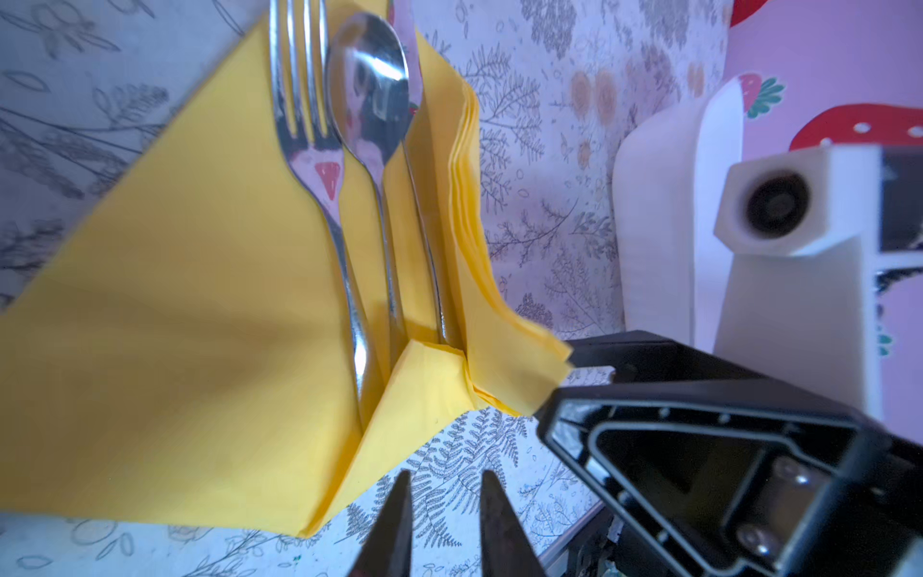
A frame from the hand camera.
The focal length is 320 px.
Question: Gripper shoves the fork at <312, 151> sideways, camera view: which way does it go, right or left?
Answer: Left.

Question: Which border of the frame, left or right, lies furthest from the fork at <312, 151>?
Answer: Right.

